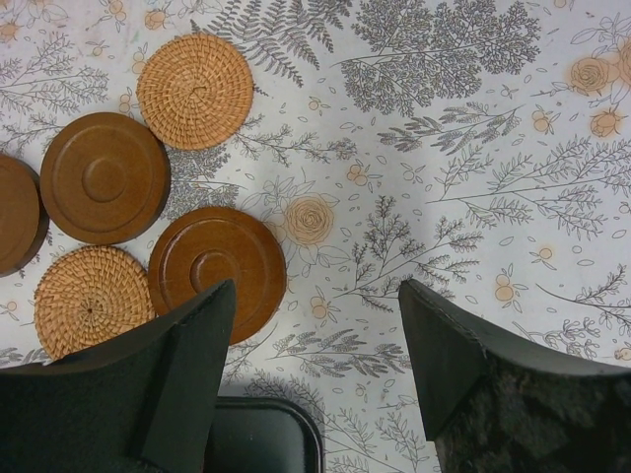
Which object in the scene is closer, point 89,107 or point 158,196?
point 158,196

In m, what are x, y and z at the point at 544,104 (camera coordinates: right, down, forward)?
(0.172, -0.104, 0.291)

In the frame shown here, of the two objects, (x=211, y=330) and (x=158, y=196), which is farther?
(x=158, y=196)

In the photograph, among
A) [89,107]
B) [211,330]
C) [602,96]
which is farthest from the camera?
[89,107]

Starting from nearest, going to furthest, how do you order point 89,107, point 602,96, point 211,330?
point 211,330
point 602,96
point 89,107

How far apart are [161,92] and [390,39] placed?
19.3 cm

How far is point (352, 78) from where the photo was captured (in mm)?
308

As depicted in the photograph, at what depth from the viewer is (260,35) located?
0.318m

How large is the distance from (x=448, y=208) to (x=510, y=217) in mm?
46

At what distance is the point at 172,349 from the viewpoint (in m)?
0.087

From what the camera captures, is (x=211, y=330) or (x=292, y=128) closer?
(x=211, y=330)

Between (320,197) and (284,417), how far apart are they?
17.2 centimetres

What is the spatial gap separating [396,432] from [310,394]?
0.232 feet

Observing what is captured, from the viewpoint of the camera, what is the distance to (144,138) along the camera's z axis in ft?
1.021

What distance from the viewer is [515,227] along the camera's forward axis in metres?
0.288

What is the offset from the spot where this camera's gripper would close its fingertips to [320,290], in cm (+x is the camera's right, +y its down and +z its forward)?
(0.2, 2.0, 15.2)

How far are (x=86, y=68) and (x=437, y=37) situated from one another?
299 mm

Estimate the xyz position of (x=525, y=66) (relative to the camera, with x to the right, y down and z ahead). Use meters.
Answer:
(0.159, -0.135, 0.295)

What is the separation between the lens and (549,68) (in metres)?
0.293

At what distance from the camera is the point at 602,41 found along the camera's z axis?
290mm

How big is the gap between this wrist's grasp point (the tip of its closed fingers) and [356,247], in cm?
15.4

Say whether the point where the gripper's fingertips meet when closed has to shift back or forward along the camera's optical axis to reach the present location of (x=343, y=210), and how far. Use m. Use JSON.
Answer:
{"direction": "forward", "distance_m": 0.153}

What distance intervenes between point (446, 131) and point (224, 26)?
20.4 cm

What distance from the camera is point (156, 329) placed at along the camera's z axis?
0.094 meters

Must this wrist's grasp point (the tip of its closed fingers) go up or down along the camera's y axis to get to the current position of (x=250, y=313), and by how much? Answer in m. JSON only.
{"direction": "down", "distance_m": 0.037}

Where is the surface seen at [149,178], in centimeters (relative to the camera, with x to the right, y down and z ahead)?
(-13.7, -5.0, 31.1)

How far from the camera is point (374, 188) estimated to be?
30.1 cm
